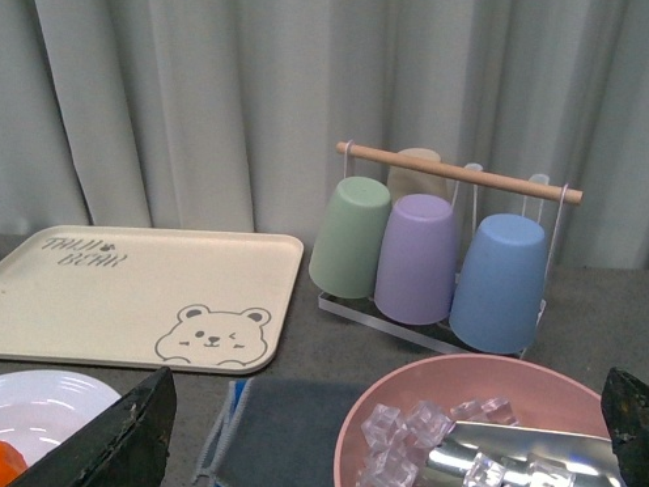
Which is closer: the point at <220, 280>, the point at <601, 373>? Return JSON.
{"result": "point at <601, 373>"}
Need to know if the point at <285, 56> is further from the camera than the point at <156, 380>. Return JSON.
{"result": true}
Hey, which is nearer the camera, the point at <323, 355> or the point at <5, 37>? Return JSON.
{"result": "point at <323, 355>"}
